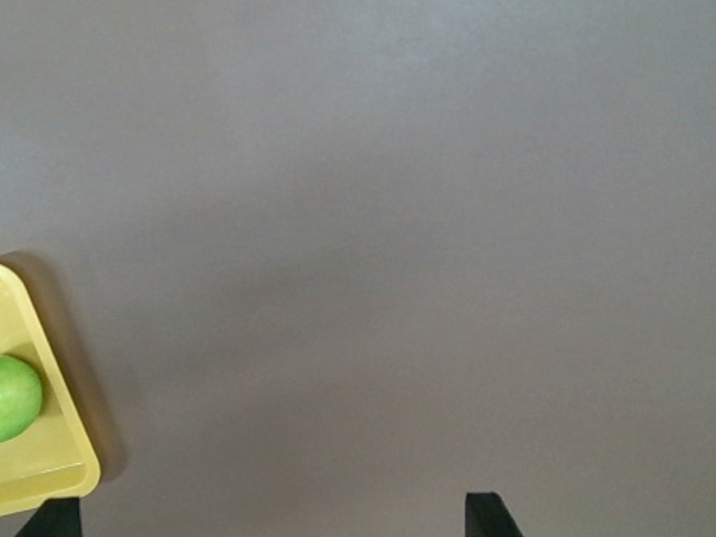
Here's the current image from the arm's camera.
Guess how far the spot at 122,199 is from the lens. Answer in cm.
60.5 cm.

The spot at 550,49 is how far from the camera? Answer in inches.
22.4 in.

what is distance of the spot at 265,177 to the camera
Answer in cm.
59.9 cm.

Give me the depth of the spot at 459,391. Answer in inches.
25.8 in.

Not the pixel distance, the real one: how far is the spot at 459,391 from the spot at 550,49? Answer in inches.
12.9 in.

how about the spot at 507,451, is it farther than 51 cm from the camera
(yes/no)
Yes.

